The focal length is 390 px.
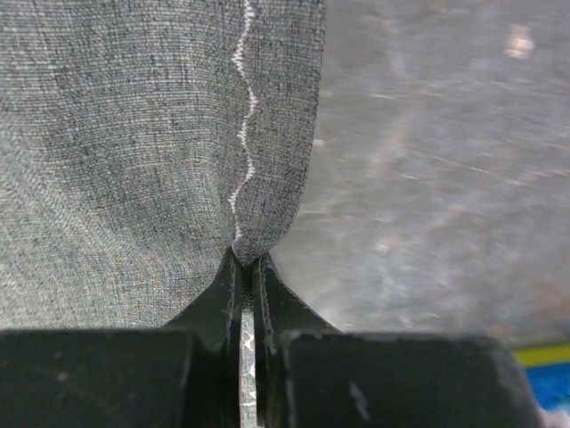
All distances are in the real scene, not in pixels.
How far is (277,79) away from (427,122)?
5.8 centimetres

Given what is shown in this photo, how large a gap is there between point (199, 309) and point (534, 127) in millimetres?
141

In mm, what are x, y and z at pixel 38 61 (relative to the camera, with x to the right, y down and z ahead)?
(-68, -42, 100)

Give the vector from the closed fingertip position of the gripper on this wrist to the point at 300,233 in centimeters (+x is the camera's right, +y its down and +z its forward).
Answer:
(2.0, -1.0, 0.5)

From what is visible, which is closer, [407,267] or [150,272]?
[150,272]

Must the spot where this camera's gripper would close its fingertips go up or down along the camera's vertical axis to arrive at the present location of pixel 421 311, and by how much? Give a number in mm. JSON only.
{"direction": "down", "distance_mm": 32}

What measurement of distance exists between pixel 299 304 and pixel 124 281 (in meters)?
0.085

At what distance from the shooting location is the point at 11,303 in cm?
14.0

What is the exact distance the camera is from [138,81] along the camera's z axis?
10.9cm

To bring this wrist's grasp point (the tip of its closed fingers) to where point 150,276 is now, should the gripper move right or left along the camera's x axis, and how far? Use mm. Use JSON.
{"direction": "left", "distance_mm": 39}

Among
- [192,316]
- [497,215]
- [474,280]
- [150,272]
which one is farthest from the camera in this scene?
[474,280]

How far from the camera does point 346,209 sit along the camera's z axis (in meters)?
0.153

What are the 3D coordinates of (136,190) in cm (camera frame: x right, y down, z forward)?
(-5.0, -0.8, 12.6)

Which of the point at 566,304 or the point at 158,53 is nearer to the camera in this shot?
the point at 158,53

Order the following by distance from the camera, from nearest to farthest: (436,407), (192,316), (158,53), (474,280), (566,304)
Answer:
(436,407) < (192,316) < (158,53) < (474,280) < (566,304)

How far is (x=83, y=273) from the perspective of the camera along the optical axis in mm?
139

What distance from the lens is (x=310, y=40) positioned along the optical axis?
0.112 m

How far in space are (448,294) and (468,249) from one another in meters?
0.029

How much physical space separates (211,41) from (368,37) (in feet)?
0.155

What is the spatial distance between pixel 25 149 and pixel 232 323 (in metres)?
0.086

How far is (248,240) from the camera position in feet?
0.452

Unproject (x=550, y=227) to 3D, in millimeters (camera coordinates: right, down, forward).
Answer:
(122, 6, 186)

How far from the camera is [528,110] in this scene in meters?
0.146

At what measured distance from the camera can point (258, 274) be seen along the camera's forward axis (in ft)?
0.377

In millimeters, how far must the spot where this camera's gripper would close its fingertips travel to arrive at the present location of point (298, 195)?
32

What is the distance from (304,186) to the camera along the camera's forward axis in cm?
13.9

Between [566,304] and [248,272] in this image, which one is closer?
[248,272]
